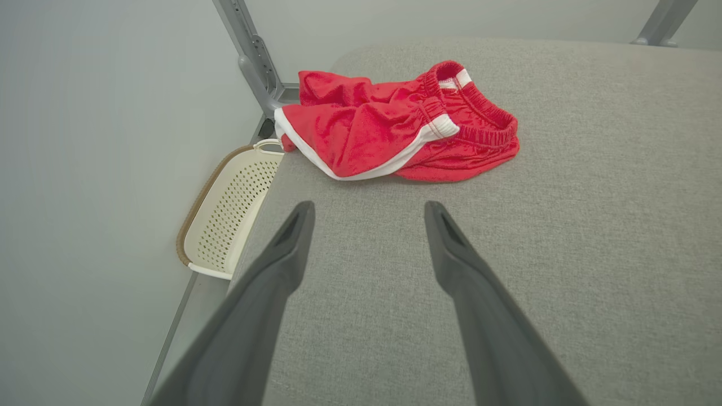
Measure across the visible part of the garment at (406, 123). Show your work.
Actual size: about 27.1 cm
Opposite edges: (276, 133), (513, 116)
Size in pixels = sqrt((513 - 276)^2 + (133 - 116)^2) = 238 px
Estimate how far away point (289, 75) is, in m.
0.889
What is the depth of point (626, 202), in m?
0.232
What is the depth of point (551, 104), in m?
0.305
